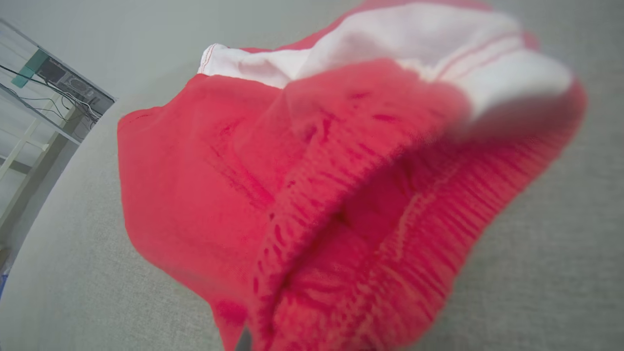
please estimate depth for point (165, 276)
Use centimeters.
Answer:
~15.5cm
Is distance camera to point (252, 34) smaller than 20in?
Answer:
yes
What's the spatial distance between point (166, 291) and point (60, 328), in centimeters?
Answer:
~16.7cm
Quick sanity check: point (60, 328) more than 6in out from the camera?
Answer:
yes
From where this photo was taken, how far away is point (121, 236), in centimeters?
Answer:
~20.3cm
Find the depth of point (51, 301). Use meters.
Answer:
~0.237m
